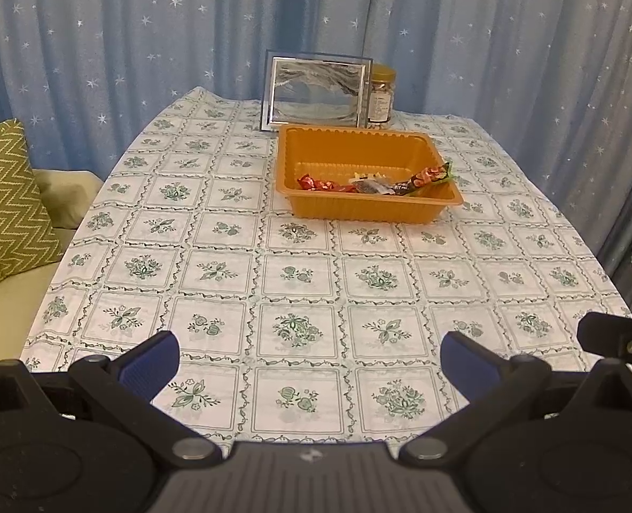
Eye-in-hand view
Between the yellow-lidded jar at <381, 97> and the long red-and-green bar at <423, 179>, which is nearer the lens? The long red-and-green bar, it seems.
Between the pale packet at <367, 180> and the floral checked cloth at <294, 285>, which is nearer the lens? The floral checked cloth, it seems.
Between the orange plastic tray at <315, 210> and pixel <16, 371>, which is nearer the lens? Pixel <16, 371>, it seems.
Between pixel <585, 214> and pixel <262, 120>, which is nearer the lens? Pixel <262, 120>, it seems.
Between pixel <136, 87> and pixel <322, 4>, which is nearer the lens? Pixel <322, 4>, it seems.
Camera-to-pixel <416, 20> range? Approximately 890 millimeters.
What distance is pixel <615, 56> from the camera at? It's 899 millimeters away.
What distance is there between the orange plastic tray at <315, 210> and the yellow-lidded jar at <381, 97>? It's about 398 millimeters.
